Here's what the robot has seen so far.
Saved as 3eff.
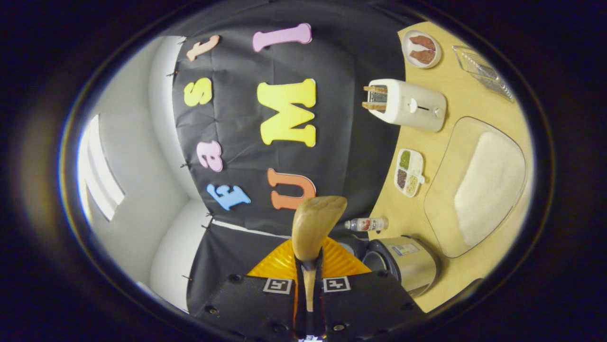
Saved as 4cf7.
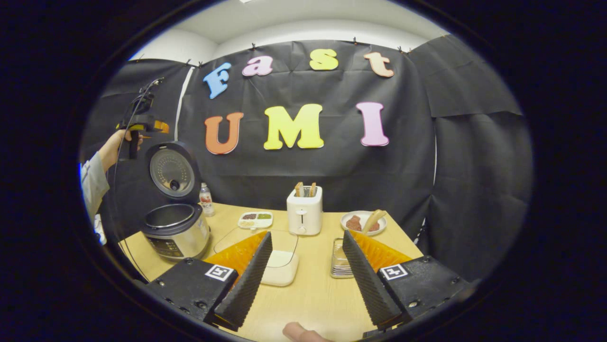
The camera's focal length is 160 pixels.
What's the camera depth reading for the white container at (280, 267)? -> 33.1 cm
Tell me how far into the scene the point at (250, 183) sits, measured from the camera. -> 88.3 cm
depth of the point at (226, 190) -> 89.9 cm
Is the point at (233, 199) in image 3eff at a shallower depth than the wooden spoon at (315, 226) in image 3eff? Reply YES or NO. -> NO
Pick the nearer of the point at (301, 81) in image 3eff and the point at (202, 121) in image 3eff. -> The point at (301, 81) in image 3eff
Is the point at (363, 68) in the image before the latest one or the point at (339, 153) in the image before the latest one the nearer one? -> The point at (363, 68) in the image before the latest one
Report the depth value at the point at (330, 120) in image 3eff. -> 62.6 cm
